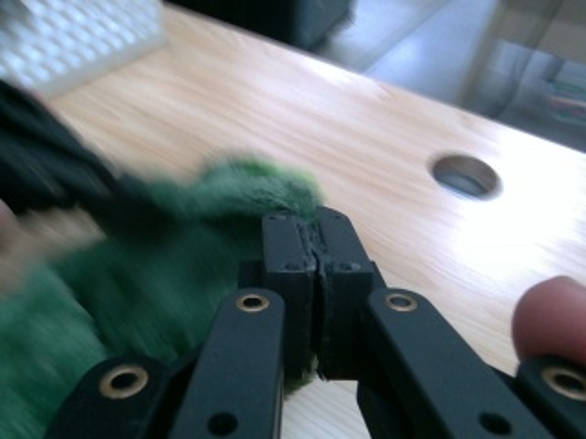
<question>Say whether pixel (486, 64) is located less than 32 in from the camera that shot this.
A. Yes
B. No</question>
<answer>B</answer>
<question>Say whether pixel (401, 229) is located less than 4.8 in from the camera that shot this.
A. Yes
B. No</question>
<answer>B</answer>
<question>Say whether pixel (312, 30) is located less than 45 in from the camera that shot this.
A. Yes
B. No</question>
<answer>B</answer>
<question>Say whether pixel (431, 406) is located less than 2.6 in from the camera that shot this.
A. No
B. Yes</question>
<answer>B</answer>
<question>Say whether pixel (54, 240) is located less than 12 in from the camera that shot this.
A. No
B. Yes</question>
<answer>B</answer>
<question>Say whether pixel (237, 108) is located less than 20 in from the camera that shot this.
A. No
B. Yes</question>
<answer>B</answer>
